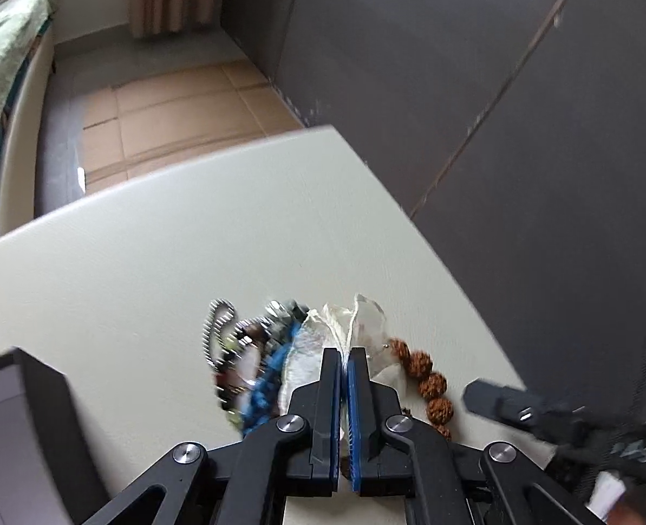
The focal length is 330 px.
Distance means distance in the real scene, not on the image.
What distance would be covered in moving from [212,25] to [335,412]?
179.0 cm

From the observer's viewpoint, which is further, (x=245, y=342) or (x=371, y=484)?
(x=245, y=342)

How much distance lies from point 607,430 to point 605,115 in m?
0.477

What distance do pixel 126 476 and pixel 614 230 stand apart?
2.042 feet

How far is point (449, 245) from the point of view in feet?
2.249

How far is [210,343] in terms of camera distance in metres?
0.190

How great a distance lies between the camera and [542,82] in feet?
1.256

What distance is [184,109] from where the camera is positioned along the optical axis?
0.934 meters

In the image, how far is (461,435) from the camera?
0.189 meters

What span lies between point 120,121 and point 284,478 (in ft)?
3.712

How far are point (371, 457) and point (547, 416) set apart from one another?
3.58 inches

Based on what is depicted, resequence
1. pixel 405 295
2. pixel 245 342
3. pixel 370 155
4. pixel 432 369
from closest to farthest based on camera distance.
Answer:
1. pixel 245 342
2. pixel 432 369
3. pixel 405 295
4. pixel 370 155

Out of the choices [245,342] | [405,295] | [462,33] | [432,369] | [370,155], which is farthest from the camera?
[370,155]

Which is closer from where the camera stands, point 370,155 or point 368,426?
point 368,426

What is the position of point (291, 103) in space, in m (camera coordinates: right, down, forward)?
(-0.112, -0.534, 1.029)

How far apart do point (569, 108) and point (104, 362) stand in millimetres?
618

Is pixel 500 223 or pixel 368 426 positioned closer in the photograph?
pixel 368 426

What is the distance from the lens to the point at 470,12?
42.5cm

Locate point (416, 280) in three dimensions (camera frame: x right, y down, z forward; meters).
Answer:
(0.070, 0.014, 0.244)

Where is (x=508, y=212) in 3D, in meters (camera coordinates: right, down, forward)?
(0.334, -0.093, 0.531)

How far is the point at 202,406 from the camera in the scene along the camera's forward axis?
0.558 ft

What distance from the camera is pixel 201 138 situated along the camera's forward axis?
2.896 feet

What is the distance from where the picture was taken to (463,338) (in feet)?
0.747
